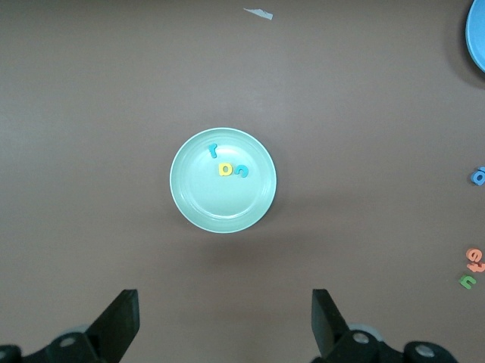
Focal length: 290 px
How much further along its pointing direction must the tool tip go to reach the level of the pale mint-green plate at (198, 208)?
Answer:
40.5 cm
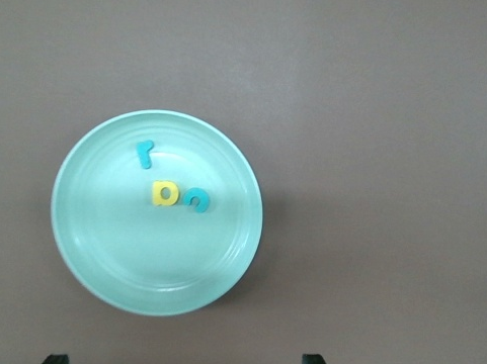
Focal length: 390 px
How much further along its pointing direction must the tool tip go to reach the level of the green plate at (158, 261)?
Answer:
23.2 cm
